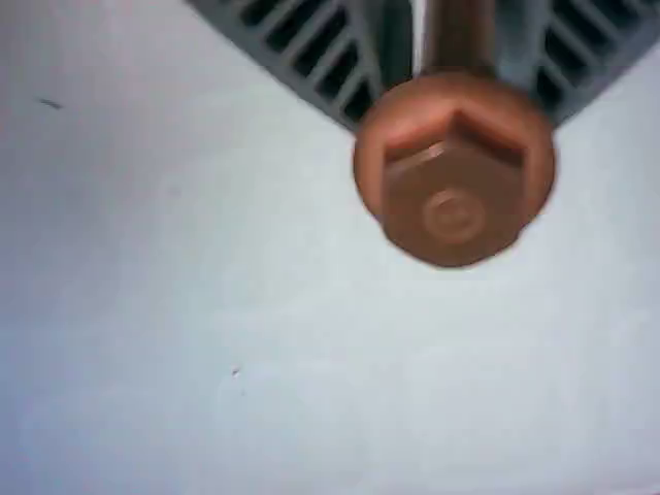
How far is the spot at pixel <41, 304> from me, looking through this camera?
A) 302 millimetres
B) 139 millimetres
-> A
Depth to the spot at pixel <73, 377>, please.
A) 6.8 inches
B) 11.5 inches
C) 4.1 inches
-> B
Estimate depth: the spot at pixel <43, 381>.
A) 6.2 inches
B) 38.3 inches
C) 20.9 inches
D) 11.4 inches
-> D
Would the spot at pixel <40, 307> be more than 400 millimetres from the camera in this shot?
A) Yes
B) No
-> B
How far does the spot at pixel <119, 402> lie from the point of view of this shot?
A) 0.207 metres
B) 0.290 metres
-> B
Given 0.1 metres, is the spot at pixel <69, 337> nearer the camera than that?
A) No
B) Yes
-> A
